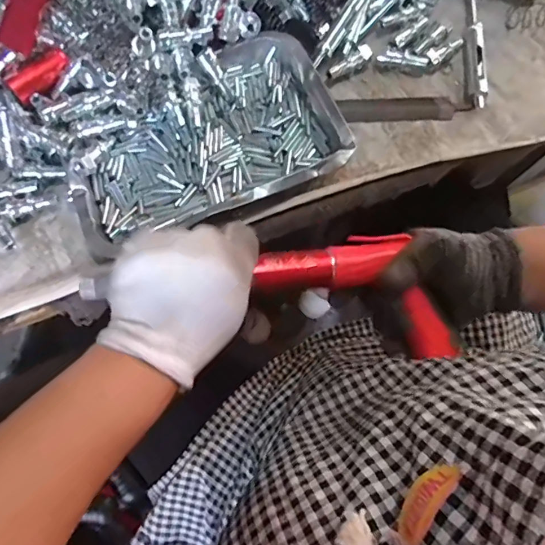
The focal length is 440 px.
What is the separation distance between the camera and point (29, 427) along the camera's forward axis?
254 mm

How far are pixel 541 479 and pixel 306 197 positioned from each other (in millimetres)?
306

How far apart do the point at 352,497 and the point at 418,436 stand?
45 mm

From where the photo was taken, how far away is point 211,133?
0.432 metres

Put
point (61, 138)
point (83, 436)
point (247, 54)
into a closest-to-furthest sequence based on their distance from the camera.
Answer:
point (83, 436), point (61, 138), point (247, 54)

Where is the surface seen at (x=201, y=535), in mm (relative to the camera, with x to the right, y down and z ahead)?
(-78, 284, 476)

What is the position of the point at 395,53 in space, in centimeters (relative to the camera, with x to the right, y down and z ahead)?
(12.9, -23.1, 46.0)

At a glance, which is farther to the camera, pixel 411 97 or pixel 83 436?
pixel 411 97

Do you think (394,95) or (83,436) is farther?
(394,95)

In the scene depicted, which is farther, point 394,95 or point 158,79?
point 394,95

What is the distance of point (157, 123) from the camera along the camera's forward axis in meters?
0.424

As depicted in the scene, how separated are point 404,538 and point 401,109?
0.396 m

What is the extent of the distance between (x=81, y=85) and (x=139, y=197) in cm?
11.5

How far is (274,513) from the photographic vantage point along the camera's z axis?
0.238 meters

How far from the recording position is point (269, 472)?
0.279m

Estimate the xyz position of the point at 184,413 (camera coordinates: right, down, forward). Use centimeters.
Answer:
(-11.2, 17.8, 55.2)

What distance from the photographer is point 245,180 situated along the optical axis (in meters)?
0.420

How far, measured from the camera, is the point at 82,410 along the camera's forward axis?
28.2cm

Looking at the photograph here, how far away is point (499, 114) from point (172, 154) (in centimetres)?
33.9

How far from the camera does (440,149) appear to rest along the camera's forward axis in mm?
442

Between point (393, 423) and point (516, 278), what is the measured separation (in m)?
0.162

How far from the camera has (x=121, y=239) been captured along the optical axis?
387mm

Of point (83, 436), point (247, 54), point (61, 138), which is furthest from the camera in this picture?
point (247, 54)
